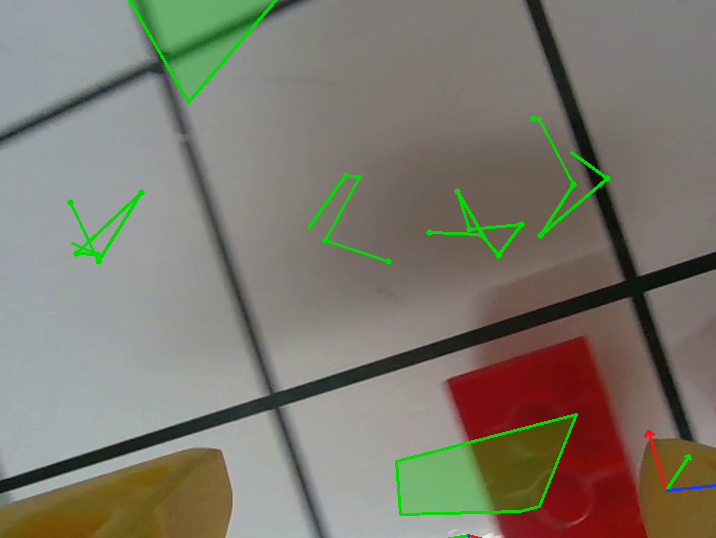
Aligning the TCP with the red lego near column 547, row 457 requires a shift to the right.
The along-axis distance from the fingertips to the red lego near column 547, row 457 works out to 0.022 m.
